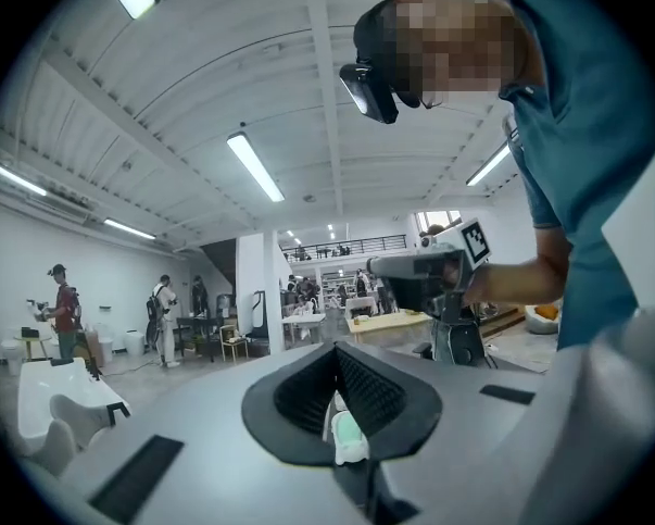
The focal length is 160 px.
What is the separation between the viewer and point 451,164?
6.585 ft

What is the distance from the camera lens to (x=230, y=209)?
2597 mm

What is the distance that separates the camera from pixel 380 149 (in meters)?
1.811

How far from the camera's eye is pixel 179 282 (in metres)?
3.784

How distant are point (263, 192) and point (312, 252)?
10.780ft

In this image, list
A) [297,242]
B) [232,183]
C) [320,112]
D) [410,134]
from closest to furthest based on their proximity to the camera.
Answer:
[320,112]
[410,134]
[232,183]
[297,242]

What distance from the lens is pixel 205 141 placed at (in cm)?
132.2

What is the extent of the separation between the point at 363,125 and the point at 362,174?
0.897 m

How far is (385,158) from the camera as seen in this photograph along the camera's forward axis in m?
1.972

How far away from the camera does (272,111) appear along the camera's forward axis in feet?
3.890

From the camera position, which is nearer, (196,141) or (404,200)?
(196,141)

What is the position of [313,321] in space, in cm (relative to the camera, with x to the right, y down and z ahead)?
(-23.6, 98.0, 262.6)

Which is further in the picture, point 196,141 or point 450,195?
point 450,195

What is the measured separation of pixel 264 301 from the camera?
11.705 feet

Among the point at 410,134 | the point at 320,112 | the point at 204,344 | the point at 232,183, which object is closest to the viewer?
the point at 320,112

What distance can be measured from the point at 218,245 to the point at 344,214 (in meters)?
3.423

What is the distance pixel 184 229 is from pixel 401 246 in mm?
6667

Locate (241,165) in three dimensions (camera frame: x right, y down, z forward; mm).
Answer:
(-1147, -1284, 1829)

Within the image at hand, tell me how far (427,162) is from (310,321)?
3164 mm

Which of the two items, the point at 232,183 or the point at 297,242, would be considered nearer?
the point at 232,183

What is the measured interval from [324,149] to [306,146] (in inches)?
8.76

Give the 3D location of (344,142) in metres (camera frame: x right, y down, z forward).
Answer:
(0.208, -1.450, 1.695)

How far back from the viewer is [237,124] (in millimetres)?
1236
